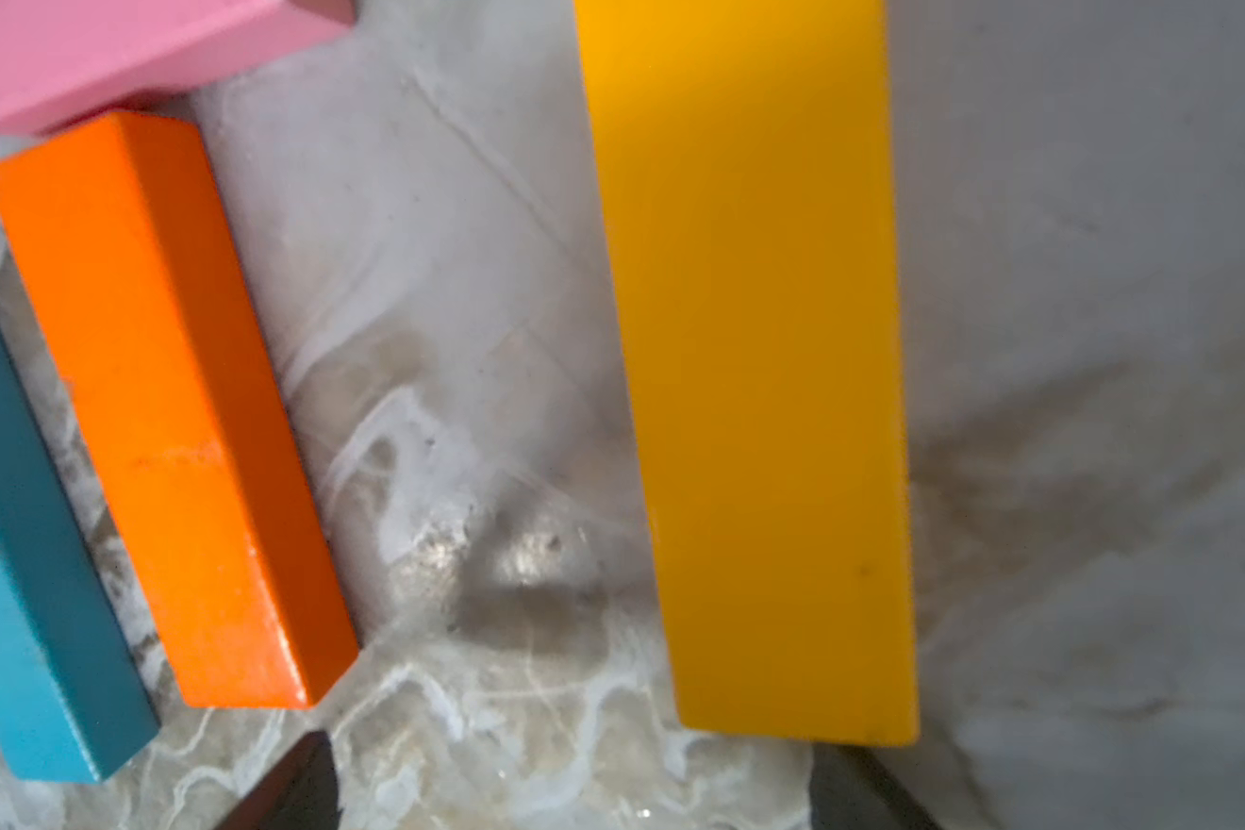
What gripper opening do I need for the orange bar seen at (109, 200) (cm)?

Approximately 3.2 cm.

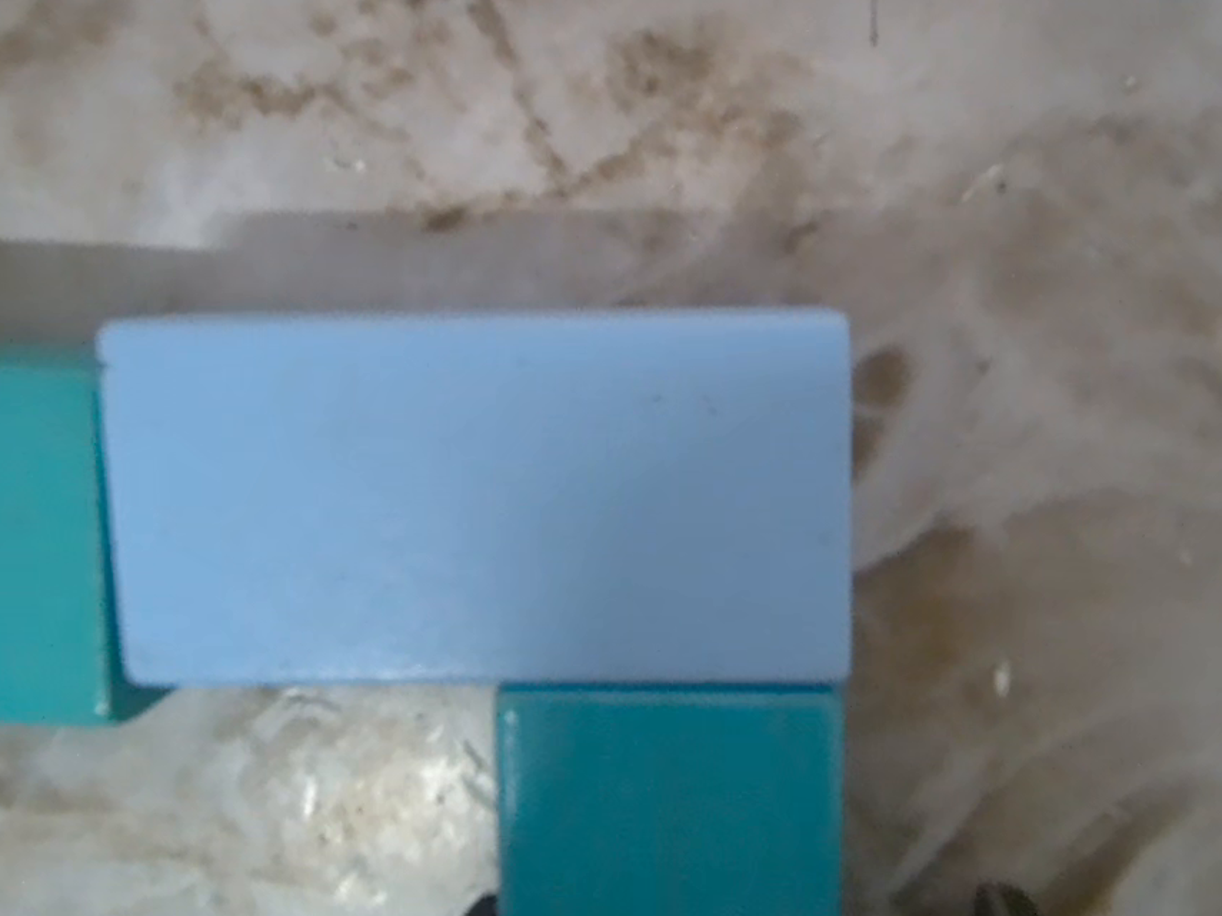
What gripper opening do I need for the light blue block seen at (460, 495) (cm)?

Approximately 2.8 cm.

